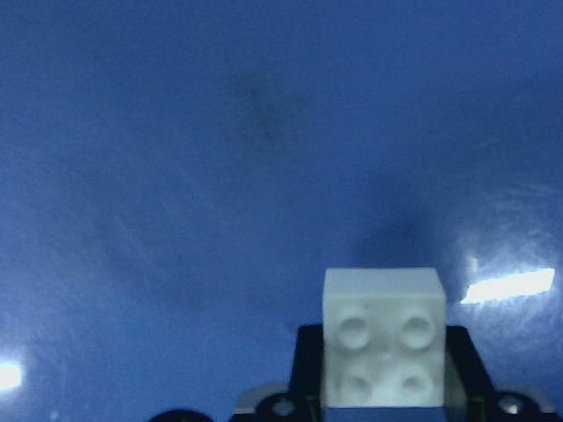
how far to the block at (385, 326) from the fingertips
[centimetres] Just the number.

3.3

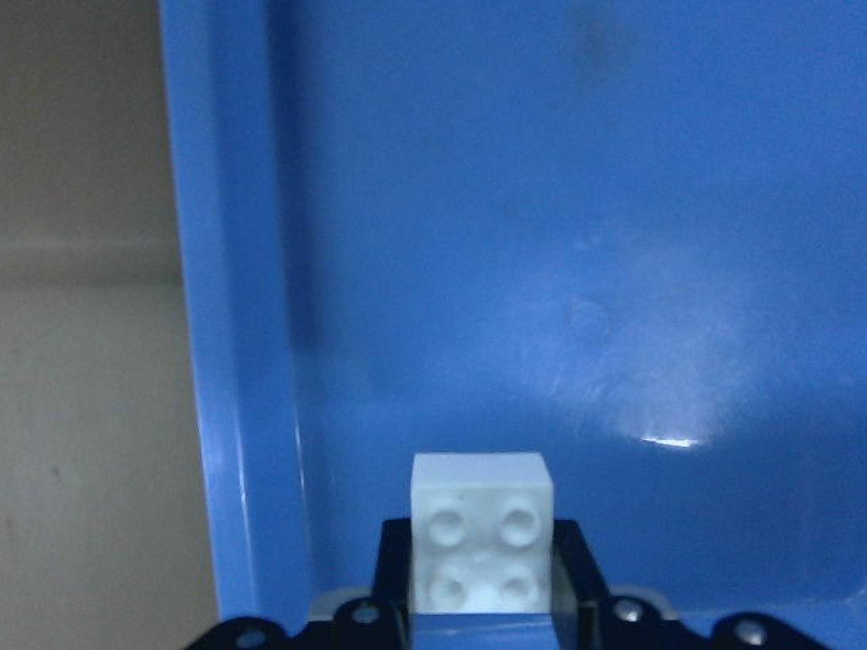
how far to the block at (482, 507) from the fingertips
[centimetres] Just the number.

2.2

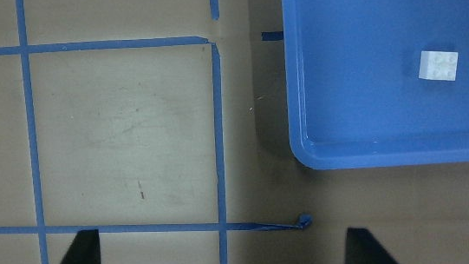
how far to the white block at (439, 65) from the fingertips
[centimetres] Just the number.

40.5

